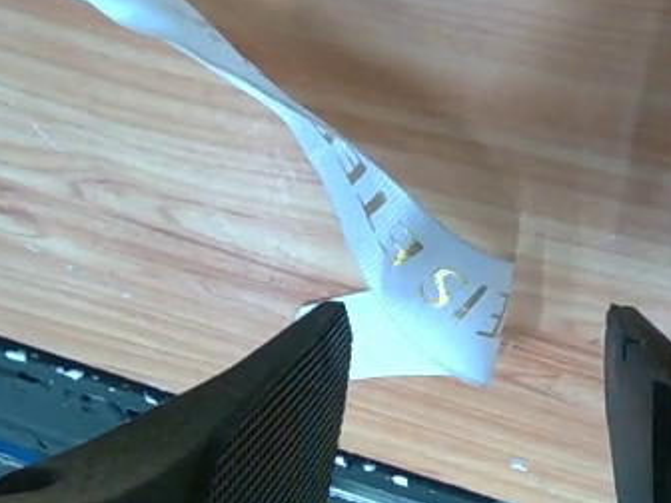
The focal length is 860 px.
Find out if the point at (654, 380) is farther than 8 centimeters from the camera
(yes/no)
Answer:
Yes
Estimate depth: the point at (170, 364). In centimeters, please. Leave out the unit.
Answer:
26
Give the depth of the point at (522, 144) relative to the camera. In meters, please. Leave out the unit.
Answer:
0.15
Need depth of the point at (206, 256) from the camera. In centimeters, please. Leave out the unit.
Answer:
22
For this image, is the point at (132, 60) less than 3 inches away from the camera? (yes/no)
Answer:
No
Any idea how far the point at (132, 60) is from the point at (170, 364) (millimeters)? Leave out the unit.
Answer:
103
